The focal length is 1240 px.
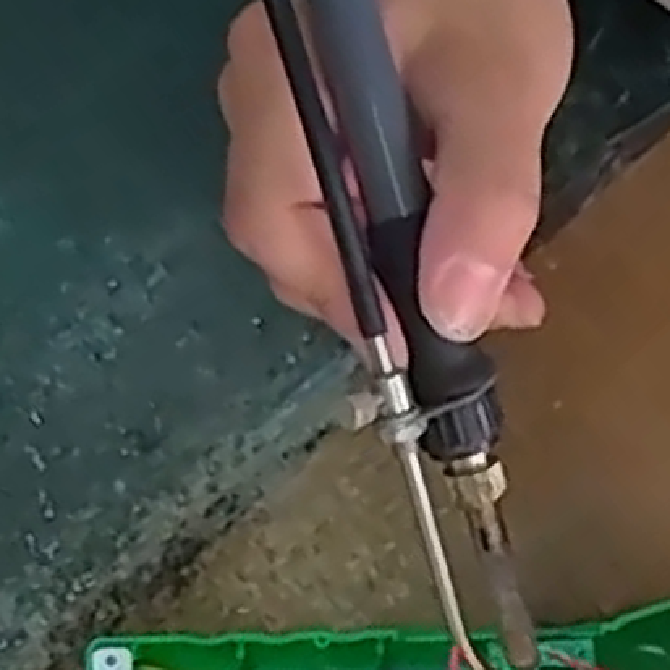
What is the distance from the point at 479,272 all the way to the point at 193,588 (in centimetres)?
12.9

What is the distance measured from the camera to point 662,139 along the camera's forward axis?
339mm

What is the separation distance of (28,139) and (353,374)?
111 mm

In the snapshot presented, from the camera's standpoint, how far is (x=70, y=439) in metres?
0.342

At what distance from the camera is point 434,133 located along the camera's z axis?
10.11 inches

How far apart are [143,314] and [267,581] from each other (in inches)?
3.18

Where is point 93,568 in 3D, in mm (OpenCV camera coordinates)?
(-63, 62, 334)

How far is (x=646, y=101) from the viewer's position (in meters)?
0.346

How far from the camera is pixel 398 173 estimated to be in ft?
0.828

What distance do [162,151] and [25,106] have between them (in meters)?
0.040

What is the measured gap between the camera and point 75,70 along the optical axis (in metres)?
0.363

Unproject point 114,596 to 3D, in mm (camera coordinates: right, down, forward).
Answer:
(-57, 69, 332)

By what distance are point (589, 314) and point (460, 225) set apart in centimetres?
9.8

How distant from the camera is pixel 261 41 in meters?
0.250

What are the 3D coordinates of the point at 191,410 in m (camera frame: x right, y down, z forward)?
(-0.038, 0.021, 0.342)

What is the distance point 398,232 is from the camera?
9.94 inches

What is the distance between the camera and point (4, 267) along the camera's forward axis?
35.2cm
